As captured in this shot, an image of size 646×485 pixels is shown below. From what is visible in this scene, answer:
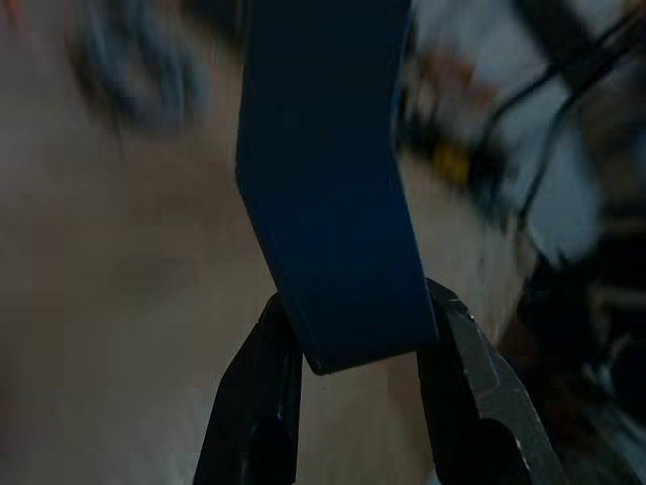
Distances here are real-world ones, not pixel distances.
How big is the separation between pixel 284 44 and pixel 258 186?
0.023 metres

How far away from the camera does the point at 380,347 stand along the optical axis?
7.5 centimetres

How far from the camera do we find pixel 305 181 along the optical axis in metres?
0.069

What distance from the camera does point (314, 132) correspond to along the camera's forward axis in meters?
0.068

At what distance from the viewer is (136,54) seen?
0.287m

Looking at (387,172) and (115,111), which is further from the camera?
(115,111)

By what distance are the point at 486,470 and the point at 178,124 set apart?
281 mm

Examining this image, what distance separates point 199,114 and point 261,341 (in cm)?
26.9

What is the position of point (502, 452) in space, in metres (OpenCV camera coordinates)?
(0.026, 0.031, 0.061)

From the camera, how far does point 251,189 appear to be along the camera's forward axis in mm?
69

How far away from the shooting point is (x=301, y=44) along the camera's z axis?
0.067m

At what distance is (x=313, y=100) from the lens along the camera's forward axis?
6.7 cm

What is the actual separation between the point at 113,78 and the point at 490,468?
28.9 cm

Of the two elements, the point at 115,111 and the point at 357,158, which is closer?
the point at 357,158

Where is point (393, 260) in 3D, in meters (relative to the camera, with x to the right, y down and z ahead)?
(0.012, 0.003, 0.072)

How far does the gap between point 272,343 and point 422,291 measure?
0.030 metres

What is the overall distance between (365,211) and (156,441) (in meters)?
0.146

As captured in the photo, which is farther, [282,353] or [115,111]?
[115,111]

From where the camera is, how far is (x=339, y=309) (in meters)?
0.074

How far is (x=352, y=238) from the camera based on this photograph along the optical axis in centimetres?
7.1

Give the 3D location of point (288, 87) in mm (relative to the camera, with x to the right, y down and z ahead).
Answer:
(-6, -25, 67)
